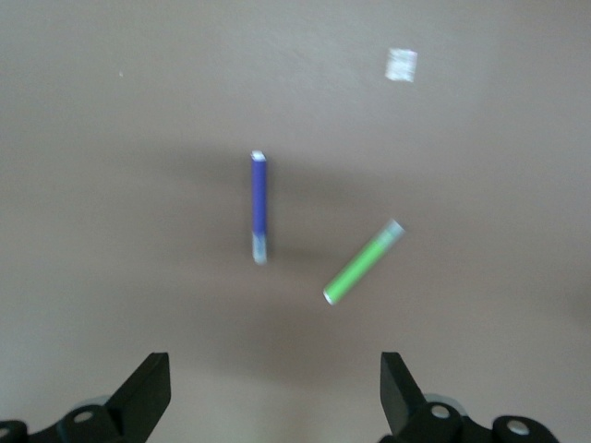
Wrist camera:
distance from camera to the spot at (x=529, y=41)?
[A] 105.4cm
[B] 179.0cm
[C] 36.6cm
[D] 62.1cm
C
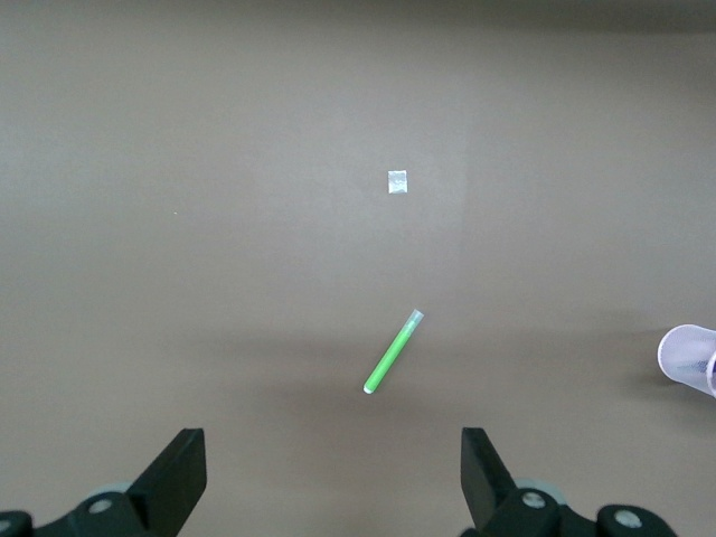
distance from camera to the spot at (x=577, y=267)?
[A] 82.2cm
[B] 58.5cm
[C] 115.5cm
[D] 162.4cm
B
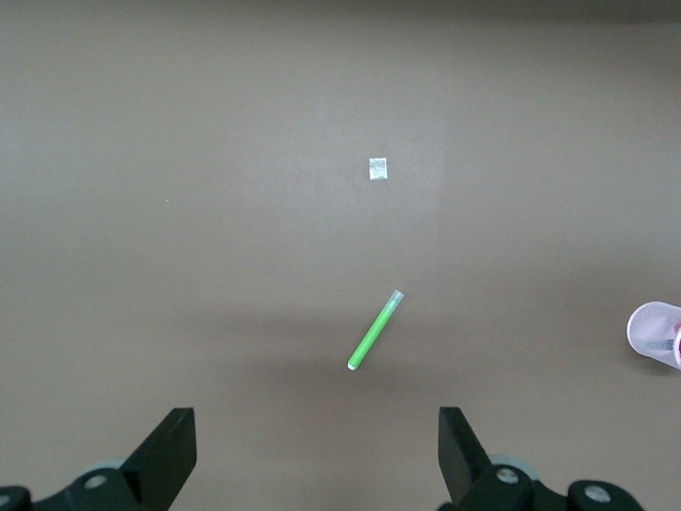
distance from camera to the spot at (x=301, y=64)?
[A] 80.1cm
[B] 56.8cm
B
